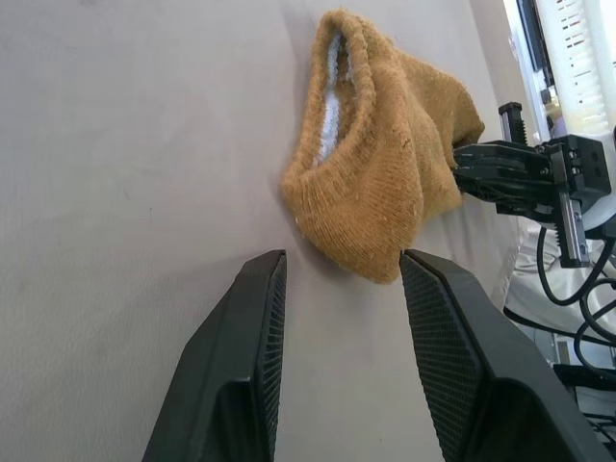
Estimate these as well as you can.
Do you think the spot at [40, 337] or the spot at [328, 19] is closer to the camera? the spot at [40, 337]
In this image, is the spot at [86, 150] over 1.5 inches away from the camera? yes
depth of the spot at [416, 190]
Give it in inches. 4.5 inches
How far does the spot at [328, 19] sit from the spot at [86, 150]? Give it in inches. 3.9 inches
